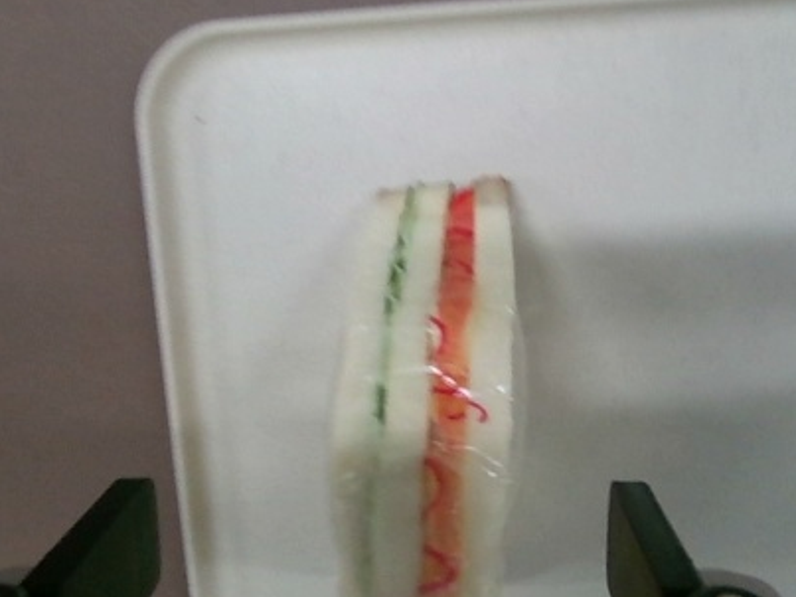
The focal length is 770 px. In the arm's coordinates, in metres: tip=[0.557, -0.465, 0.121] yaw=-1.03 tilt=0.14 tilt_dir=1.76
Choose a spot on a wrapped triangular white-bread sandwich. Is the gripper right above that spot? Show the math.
Wrapped triangular white-bread sandwich: at (423, 426)
Going straight down, the gripper lands at: (411, 442)
Offset right in the image ≈ 0.003 m
Offset up in the image ≈ 0.003 m
Image right, in the arm's axes = (cos(yaw), sin(yaw)) = (cos(-1.03), sin(-1.03)) = (0.515, -0.857)
Image up, in the arm's axes = (-sin(yaw), cos(yaw)) = (0.857, 0.515)
Move = offset right * image right + offset up * image up = 0.003 * (0.515, -0.857) + 0.003 * (0.857, 0.515) = (0.004, -0.001) m
Target = tip + move = (0.557, -0.465) + (0.004, -0.001) = (0.561, -0.466) m
Distance to move = sqrt(0.004^2 + (-0.001)^2) = 0.004 m
Lined up (within 0.02 m)? 0.004 < 0.02, so yes
